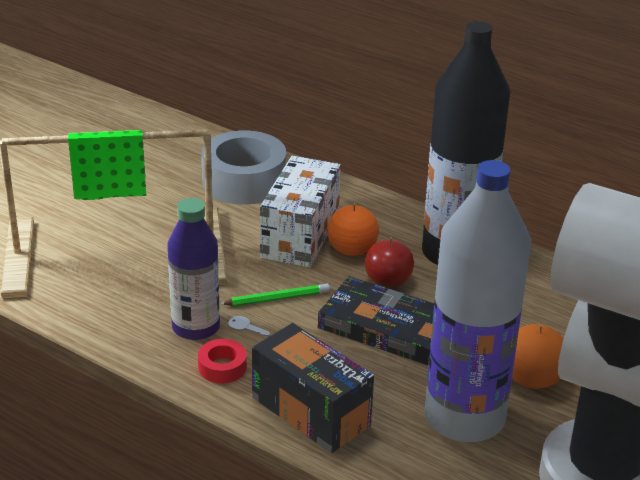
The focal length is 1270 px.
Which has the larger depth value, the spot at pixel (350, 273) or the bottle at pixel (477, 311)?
The spot at pixel (350, 273).

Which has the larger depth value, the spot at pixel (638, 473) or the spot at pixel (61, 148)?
The spot at pixel (61, 148).

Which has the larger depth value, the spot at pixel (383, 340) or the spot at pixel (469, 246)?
The spot at pixel (383, 340).

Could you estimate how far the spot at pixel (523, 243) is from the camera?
~1.22 m.

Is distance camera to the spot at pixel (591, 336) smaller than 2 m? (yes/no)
Yes.

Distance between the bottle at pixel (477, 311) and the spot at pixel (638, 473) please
~0.23 m.

